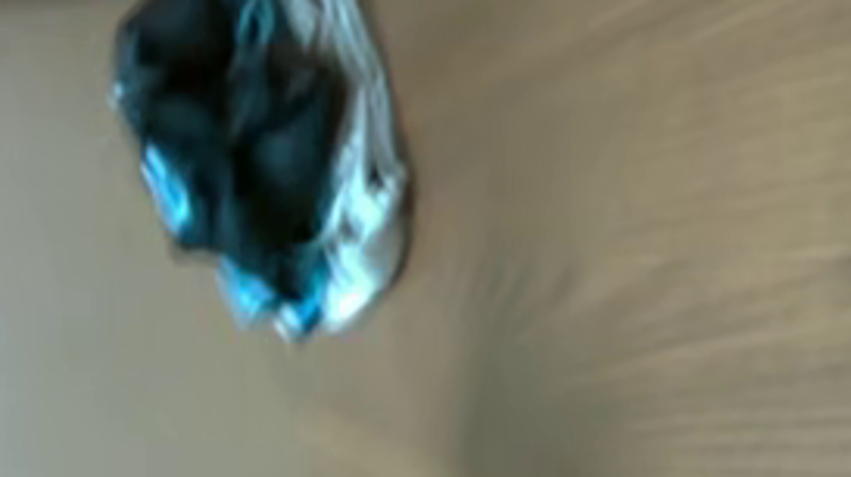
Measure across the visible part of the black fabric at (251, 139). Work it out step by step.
Physical size ≈ 12.5 cm
Opposite edges: (125, 117), (331, 153)
Size in pixels = √((331 − 125)² + (153 − 117)²) = 209 px
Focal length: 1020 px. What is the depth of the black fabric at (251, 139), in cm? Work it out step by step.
Distance = focal length × physical size ÷ size in pixels = 1020 × 12.5 ÷ 209 = 61.0 cm
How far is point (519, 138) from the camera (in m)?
0.475
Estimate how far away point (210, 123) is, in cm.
59.9
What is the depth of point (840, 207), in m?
0.298
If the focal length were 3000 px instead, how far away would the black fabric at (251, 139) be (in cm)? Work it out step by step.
Distance = focal length × physical size ÷ size in pixels = 3000 × 12.5 ÷ 209 = 179.4 cm
